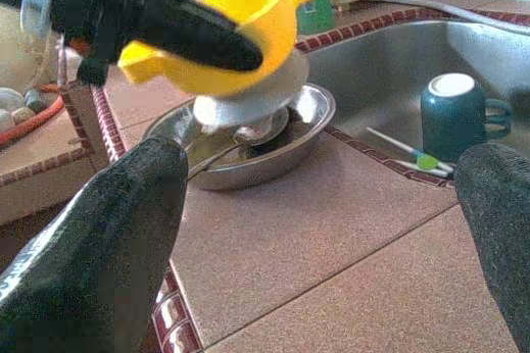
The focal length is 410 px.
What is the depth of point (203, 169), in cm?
25.9
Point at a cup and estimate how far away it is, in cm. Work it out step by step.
Position in the image: (455, 117)
Endpoints: (422, 117), (511, 117)
Apparent span = 511 - 422 = 89 px
Real span ≈ 10.4 cm
Distance = focal length × real span / apparent span = 410 × 10.4 / 89 = 47.9 cm
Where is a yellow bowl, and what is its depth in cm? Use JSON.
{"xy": [263, 18], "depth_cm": 24.5}
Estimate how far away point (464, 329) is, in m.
0.16
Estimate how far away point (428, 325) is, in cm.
16.0
